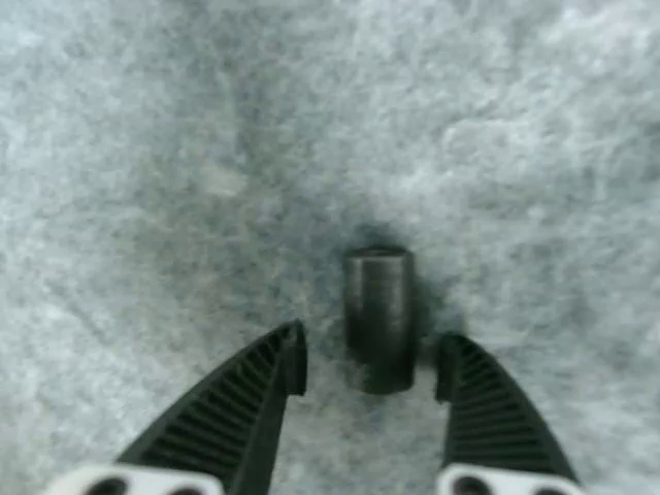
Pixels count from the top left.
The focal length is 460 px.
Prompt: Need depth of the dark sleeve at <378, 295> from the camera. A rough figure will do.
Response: 12 centimeters

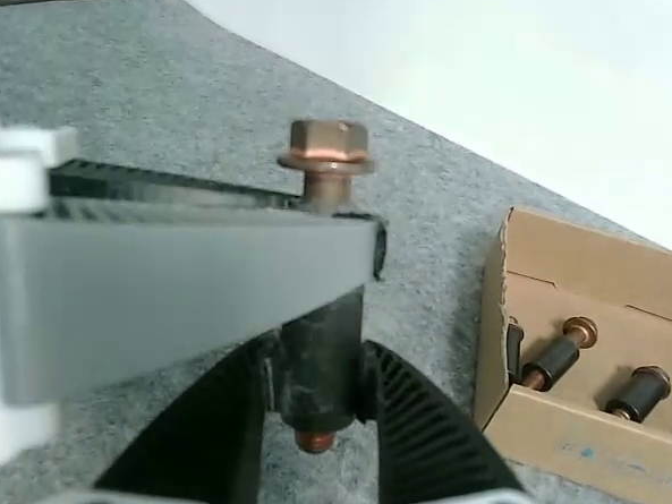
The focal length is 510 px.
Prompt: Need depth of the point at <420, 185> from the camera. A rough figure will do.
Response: 44 centimeters

